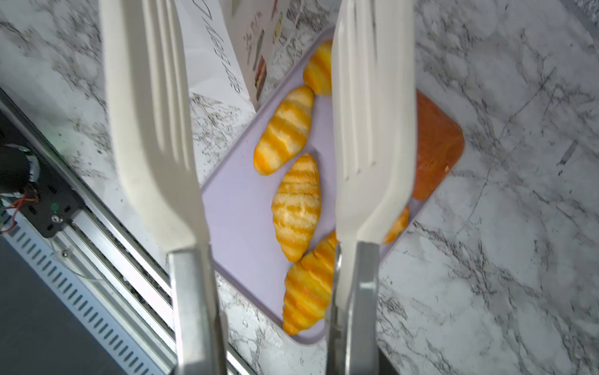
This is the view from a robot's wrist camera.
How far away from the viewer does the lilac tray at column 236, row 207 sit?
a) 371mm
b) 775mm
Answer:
a
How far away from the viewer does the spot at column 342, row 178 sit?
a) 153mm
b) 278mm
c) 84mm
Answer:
c
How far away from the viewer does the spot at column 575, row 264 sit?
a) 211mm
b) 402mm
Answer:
b
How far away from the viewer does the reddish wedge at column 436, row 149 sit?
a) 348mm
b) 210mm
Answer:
a
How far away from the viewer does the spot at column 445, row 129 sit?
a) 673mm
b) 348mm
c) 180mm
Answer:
b
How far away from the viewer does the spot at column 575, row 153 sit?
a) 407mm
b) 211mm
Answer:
a
